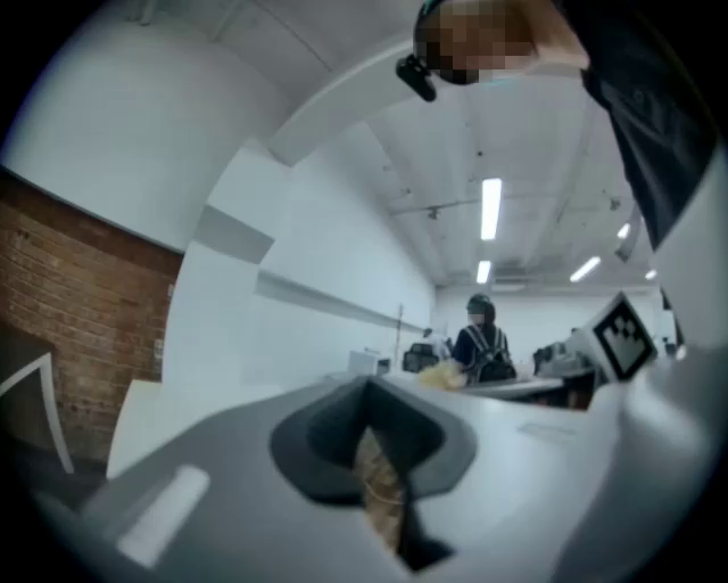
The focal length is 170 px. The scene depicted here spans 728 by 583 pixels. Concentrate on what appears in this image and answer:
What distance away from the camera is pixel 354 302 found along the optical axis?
1.68 metres

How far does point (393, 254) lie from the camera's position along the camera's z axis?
2.49 metres

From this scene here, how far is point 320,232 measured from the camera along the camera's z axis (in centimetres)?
132.3

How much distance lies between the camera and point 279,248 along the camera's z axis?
1025mm

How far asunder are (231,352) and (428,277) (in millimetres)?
4386

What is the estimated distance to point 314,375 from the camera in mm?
1399

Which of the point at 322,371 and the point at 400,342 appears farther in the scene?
the point at 400,342

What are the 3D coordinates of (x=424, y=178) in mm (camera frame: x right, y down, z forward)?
(816, -1532, 2018)

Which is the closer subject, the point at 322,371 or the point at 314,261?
the point at 314,261

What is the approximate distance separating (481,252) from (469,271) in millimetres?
1052

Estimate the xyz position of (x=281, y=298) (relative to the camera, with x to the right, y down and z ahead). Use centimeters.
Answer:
(-61.5, 6.2, 119.0)

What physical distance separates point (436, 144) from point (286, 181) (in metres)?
1.77

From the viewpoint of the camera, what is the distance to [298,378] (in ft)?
4.13

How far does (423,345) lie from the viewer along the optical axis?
218.9cm

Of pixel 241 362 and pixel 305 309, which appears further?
pixel 305 309

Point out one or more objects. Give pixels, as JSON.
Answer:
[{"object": "standing person", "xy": [482, 344]}]

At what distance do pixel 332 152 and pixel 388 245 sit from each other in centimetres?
137.7

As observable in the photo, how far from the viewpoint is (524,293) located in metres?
3.81
